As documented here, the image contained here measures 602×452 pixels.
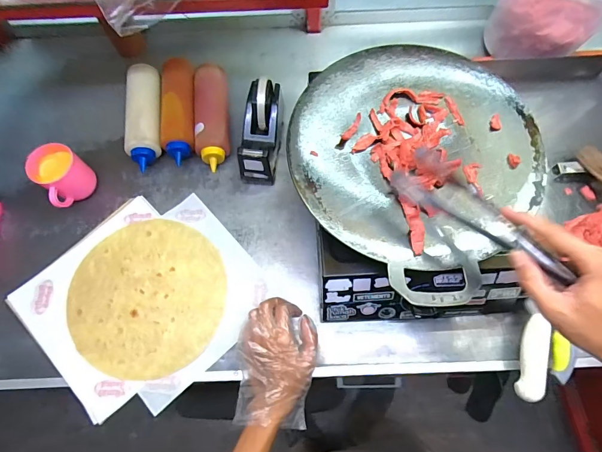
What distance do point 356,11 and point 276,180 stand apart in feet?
1.419

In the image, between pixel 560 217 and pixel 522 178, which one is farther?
pixel 560 217

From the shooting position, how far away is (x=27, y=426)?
49.05 inches

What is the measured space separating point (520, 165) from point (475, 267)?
0.529 ft

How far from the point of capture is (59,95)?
0.733 m

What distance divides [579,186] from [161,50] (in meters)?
0.861

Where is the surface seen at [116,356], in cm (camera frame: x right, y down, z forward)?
(-28.1, 19.8, 54.6)

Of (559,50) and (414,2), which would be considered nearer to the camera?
(559,50)

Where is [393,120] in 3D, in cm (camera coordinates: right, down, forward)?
(13.1, -14.9, 50.7)

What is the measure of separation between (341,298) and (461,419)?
3.952ft

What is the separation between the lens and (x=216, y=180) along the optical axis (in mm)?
646

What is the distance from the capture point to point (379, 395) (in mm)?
1331

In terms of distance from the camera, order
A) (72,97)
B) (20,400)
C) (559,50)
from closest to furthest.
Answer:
1. (559,50)
2. (72,97)
3. (20,400)

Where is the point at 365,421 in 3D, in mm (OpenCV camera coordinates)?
(231, 699, 1285)

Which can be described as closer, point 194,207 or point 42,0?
point 42,0

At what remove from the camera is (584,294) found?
1.041 feet

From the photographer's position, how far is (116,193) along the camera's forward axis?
64.8cm

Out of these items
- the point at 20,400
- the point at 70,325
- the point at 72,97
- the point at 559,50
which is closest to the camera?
the point at 70,325

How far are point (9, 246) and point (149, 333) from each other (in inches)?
11.95

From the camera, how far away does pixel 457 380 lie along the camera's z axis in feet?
4.646

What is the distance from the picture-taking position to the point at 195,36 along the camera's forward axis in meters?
0.824

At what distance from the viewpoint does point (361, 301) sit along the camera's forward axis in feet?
1.649

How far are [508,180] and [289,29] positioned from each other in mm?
564
